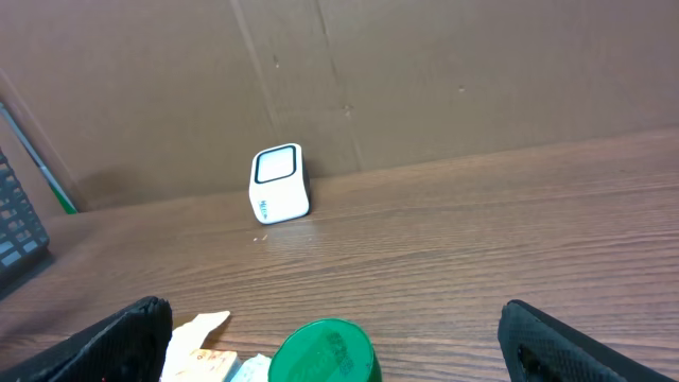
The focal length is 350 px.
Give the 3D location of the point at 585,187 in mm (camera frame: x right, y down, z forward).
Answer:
(312, -3, 427)

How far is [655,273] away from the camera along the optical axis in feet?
0.97

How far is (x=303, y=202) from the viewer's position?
54.0cm

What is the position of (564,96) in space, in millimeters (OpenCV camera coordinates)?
(342, -140, 511)

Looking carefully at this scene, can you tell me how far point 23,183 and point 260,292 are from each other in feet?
3.12

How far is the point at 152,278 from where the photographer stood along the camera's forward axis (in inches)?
20.00

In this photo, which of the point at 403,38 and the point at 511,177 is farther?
the point at 403,38

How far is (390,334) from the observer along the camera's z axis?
1.017 feet

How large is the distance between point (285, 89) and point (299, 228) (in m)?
0.26

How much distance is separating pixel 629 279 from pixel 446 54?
375 millimetres

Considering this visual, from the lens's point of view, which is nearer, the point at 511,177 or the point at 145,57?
the point at 511,177

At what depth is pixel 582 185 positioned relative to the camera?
0.43 meters

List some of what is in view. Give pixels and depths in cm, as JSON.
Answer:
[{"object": "brown cardboard wall", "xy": [446, 74], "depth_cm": 53.8}, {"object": "scanner", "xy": [281, 184], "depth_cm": 53.5}, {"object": "jar", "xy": [324, 356], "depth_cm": 20.9}]

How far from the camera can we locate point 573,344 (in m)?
0.07

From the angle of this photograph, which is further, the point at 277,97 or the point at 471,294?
the point at 277,97

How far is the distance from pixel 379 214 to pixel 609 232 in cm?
26.5

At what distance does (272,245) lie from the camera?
1.648ft

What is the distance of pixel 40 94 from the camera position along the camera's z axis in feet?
2.55
